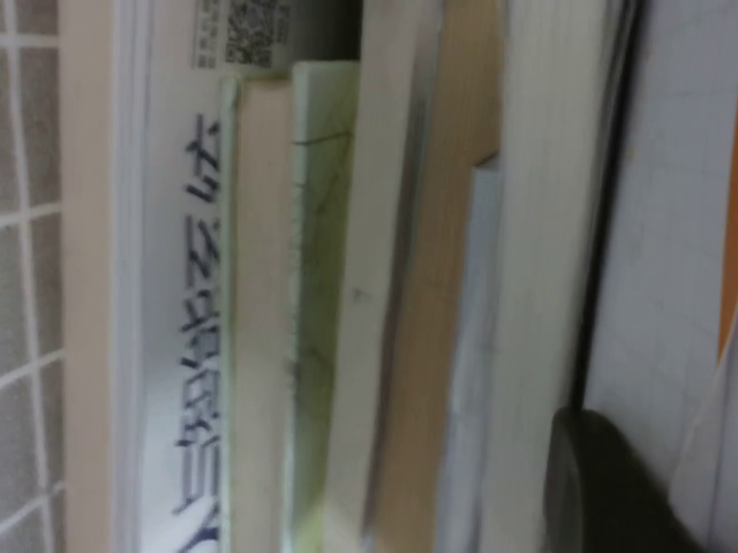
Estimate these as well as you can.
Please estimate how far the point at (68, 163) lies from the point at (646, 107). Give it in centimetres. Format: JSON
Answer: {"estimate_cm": 13.1}
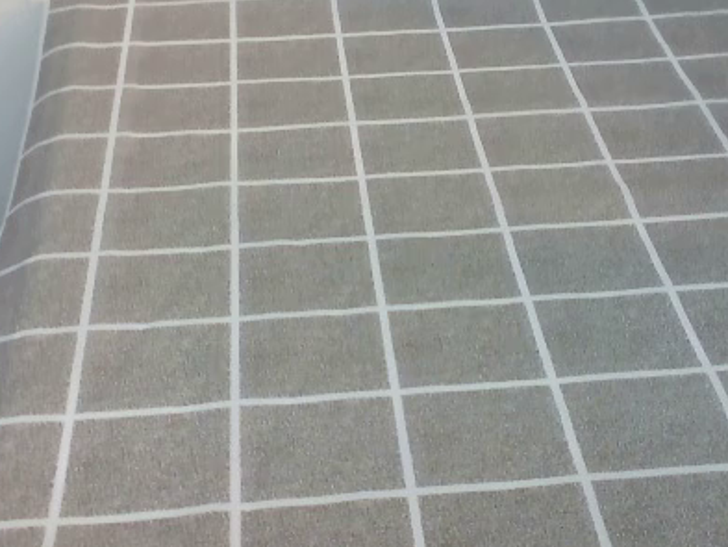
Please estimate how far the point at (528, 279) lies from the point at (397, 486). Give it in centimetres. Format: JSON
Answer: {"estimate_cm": 11.1}
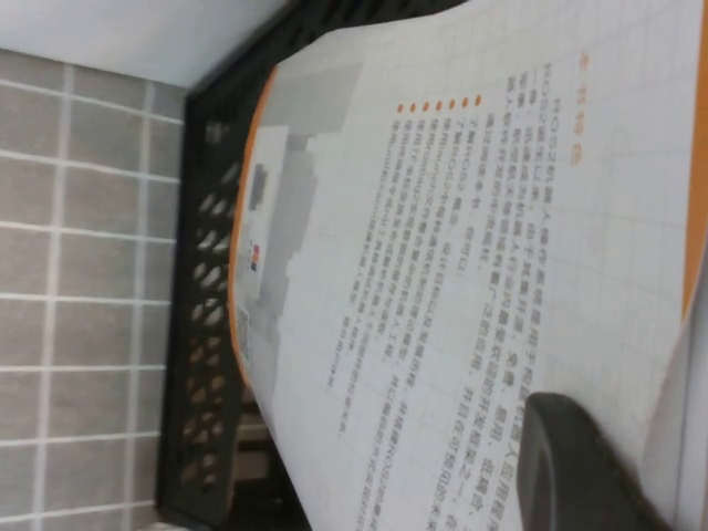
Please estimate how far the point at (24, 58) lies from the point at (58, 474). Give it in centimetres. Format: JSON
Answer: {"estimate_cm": 26.4}
